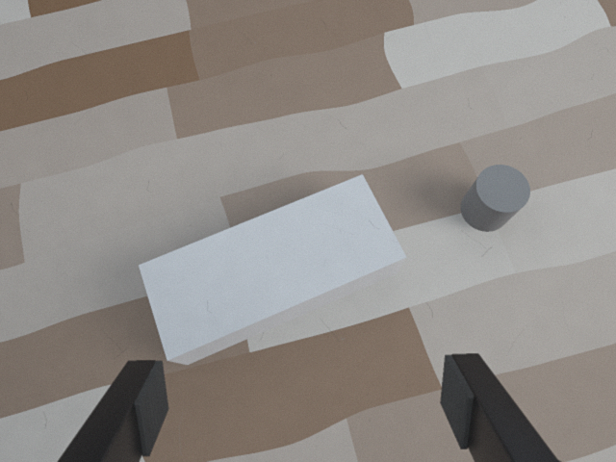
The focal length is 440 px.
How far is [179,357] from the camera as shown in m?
0.230

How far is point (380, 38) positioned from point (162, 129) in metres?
0.176

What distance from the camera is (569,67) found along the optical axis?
320mm

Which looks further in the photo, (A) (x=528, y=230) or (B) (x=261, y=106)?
(B) (x=261, y=106)

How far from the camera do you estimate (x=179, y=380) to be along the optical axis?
0.255 m

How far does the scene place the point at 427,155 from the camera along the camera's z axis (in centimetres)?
30.0

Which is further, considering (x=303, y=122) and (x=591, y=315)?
(x=303, y=122)

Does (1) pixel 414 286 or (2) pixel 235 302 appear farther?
(1) pixel 414 286

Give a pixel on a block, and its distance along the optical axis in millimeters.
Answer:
(269, 270), 239 millimeters

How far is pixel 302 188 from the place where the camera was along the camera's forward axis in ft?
0.967

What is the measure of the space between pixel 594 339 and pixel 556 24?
0.233 metres

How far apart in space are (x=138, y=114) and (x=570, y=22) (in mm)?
329

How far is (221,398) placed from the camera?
0.823ft

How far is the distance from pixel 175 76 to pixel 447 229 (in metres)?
0.225

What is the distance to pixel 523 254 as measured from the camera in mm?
274

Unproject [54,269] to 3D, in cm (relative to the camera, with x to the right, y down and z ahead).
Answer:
(-16.1, 2.4, 28.2)

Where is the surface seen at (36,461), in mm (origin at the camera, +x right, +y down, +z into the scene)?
(-149, 127, 243)

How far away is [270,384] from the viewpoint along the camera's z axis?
253 mm

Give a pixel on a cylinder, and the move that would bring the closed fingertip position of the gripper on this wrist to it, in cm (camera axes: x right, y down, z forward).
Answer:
(495, 197), offset (10.8, -6.9, 10.5)
